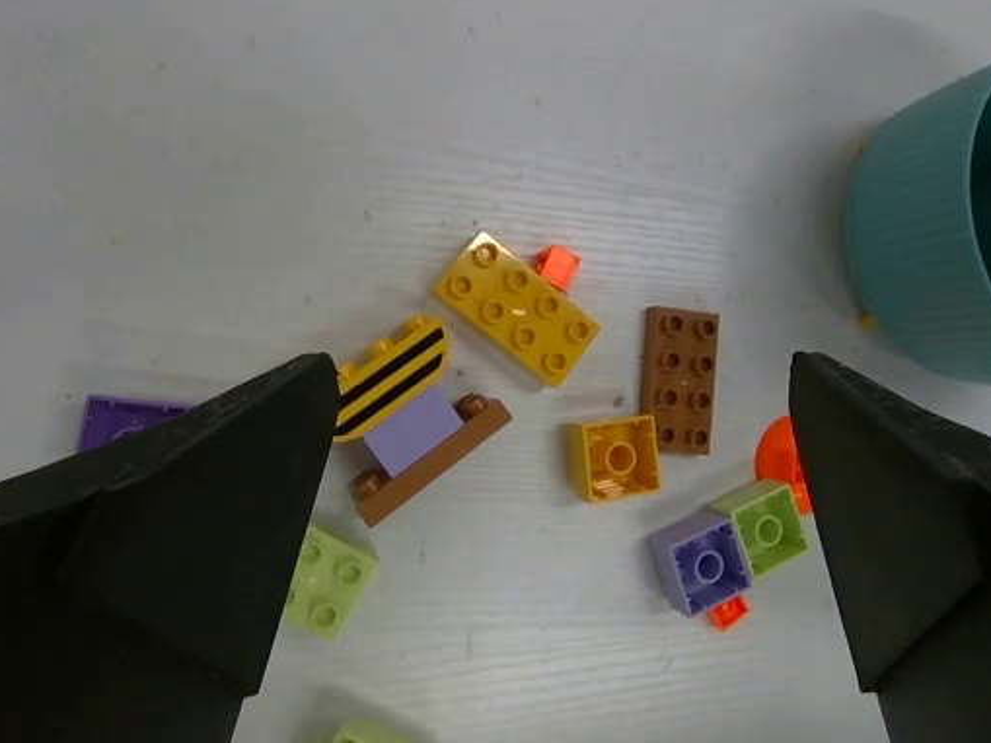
Where does the small plastic studded bricks @ (516, 310) sit laterally compared with the fingertips?
a) 2 centimeters right b) 2 centimeters left

b

How far in the gripper's pointing direction does the small plastic studded bricks @ (516, 310) lie beyond the fingertips?
a) 16 centimeters b) 10 centimeters

b

